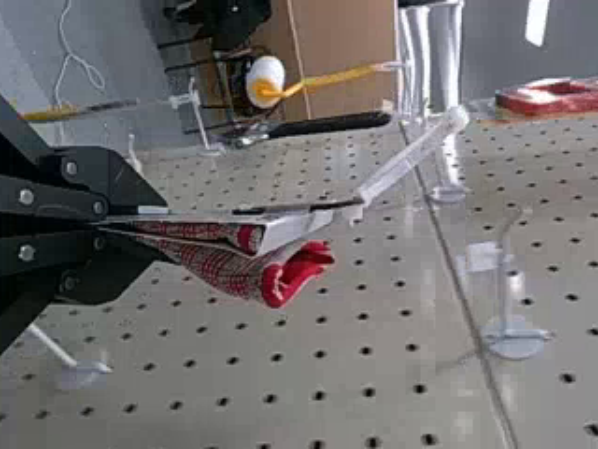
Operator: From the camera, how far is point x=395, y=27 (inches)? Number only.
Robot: 125.0
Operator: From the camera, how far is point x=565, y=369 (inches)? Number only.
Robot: 8.6
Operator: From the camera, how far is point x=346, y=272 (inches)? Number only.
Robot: 12.6
